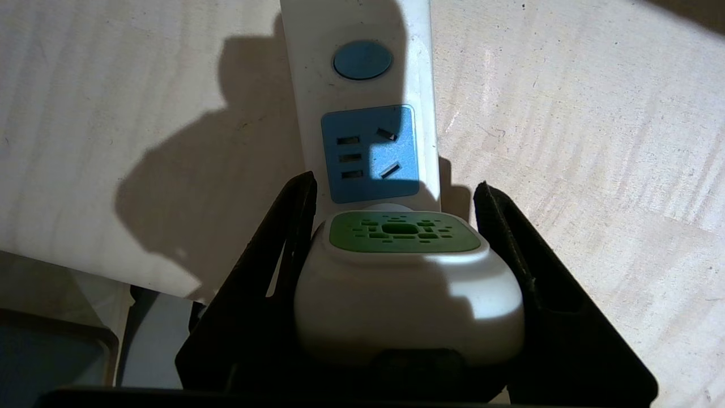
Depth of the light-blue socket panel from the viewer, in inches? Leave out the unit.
4.8

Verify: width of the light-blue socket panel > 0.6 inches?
yes

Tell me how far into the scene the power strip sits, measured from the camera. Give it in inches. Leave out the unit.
4.7

